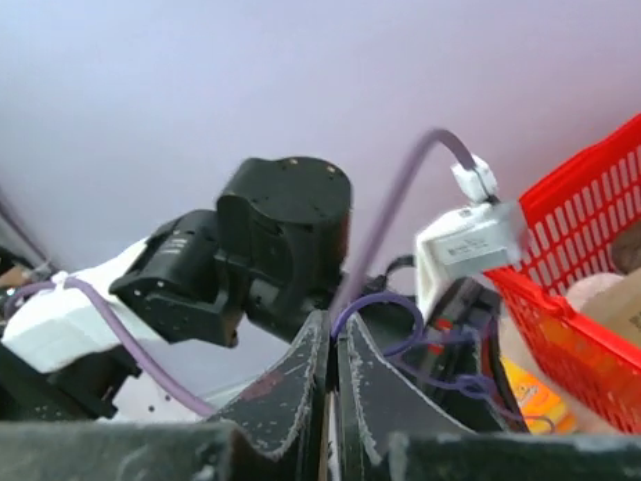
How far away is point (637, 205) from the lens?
69.0cm

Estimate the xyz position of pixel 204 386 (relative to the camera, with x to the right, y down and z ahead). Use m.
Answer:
(-0.200, 0.251, 0.945)

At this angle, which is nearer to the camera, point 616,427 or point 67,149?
point 616,427

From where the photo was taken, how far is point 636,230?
2.197ft

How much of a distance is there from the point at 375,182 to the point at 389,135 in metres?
0.069

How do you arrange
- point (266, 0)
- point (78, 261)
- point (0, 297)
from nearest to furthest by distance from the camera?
point (266, 0) → point (0, 297) → point (78, 261)

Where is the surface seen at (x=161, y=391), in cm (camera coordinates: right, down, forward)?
(-15.9, 15.1, 55.0)

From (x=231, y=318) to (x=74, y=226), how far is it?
51.7 cm

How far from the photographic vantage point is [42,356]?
45.5 cm

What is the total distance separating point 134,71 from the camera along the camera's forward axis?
0.640m

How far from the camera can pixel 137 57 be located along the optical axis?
2.069ft

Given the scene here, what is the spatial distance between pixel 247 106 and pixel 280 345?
41.4 cm

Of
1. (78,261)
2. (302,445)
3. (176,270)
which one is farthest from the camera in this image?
(78,261)

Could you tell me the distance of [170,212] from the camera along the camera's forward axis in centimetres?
74.8

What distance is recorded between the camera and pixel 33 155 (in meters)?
0.694

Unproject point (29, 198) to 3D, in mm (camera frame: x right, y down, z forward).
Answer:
(-380, -54, 728)

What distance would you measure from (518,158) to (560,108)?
82 mm

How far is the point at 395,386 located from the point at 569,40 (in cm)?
67.0

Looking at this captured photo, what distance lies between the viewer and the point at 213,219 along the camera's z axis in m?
0.358

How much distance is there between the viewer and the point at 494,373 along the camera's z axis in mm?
299

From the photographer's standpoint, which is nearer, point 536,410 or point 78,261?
point 536,410

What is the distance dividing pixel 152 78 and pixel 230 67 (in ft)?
0.300

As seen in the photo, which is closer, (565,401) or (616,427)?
(616,427)
